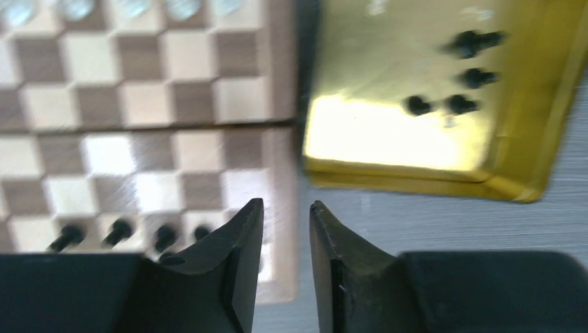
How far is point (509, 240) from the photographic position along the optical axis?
273 millimetres

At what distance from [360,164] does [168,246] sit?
158mm

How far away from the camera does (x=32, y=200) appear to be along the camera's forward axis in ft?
0.68

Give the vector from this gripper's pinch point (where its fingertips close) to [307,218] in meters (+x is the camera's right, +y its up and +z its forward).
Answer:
(0.018, -0.023, 0.105)

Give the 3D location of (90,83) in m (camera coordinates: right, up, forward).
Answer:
(-0.128, 0.056, 0.190)

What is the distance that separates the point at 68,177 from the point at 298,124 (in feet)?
0.53

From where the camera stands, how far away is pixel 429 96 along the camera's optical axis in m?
0.23

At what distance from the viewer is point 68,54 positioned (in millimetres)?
185

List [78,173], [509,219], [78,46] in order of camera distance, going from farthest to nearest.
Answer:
[509,219]
[78,173]
[78,46]

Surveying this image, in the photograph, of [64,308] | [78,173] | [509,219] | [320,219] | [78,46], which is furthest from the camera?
[509,219]

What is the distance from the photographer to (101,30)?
183 mm

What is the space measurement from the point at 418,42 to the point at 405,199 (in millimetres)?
124

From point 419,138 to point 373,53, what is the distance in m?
0.08

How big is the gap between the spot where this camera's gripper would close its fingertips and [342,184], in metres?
0.06

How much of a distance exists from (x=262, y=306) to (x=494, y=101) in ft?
0.86

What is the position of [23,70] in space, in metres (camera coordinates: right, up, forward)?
(-0.167, 0.062, 0.186)

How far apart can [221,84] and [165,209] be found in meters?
0.10

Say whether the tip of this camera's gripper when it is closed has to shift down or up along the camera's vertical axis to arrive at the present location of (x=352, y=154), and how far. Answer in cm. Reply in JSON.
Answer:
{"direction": "up", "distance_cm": 3.1}

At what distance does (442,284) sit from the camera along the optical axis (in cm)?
3.2

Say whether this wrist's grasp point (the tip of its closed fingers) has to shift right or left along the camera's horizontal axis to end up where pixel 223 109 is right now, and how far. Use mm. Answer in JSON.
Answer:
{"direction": "left", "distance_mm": 41}

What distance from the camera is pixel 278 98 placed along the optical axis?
200 mm

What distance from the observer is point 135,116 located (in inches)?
7.76

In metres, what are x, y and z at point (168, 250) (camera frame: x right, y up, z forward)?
(-0.092, -0.060, 0.225)

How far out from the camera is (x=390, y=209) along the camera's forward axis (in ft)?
0.84

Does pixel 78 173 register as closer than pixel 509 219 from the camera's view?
Yes

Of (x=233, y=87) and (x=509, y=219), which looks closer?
(x=233, y=87)
